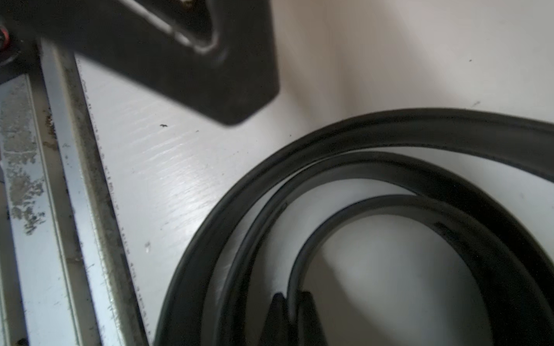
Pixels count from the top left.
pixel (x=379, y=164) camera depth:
112 mm.
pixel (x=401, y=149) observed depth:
125 mm.
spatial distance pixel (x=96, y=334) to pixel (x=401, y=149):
164 mm.
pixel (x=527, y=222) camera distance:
116 mm.
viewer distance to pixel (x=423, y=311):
109 mm.
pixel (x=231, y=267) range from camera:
115 mm.
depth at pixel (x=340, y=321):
112 mm.
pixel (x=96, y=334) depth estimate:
126 mm.
